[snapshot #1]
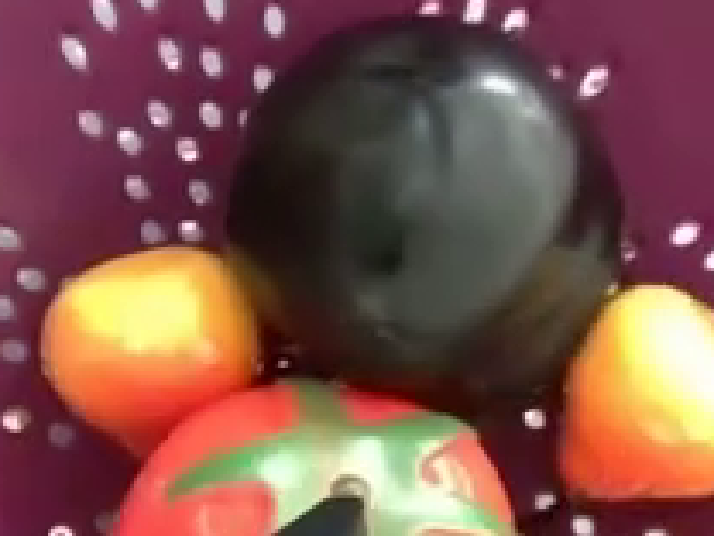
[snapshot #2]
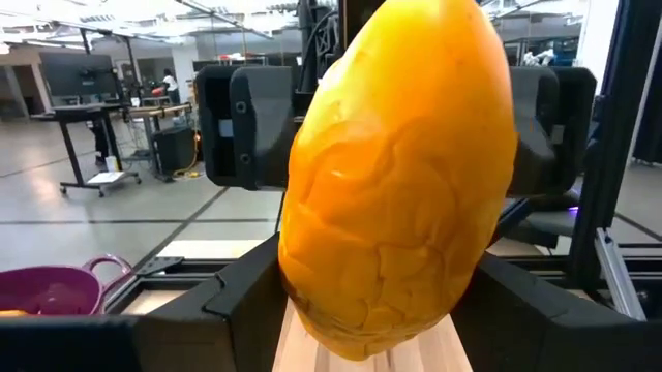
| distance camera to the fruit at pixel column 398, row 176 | 6.3cm |
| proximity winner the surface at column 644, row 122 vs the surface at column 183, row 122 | the surface at column 644, row 122 |
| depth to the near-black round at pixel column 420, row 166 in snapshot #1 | 13.6cm |
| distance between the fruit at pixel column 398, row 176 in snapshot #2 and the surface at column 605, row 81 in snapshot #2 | 52.6cm |
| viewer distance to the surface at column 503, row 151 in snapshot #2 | 6.2cm |
